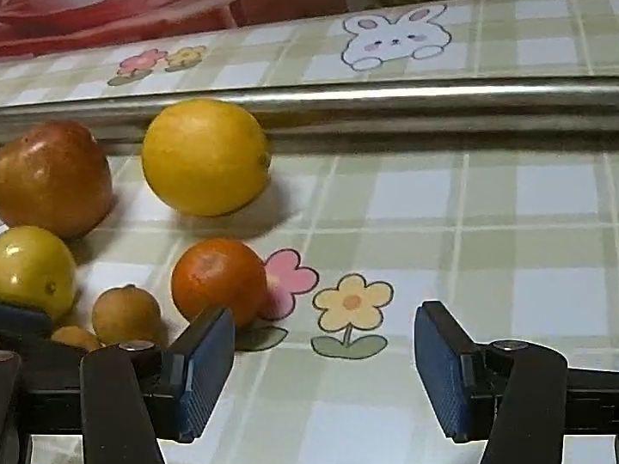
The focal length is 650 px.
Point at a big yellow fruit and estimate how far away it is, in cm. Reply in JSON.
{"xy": [207, 160], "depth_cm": 27.9}
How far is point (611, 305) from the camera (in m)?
0.212
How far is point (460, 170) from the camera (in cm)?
29.1
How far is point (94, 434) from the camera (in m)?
0.068
